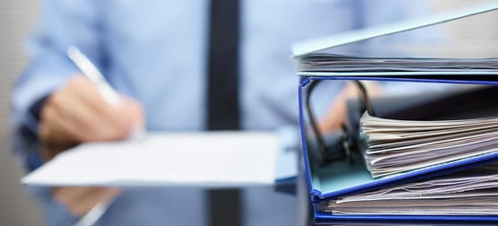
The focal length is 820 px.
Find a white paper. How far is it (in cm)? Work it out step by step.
Pixel: (167, 160)
Edge pixels: (21, 180), (276, 153)
Span in the image = sqrt((276 - 21)^2 + (180 - 153)^2) = 256 px
Physical span: about 26.1 cm
Depth = focal length * physical span / span in the image = 820 * 26.1 / 256 = 83.6 cm
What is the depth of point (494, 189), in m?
0.61
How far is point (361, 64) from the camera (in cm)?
61.1
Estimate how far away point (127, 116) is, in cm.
105.0
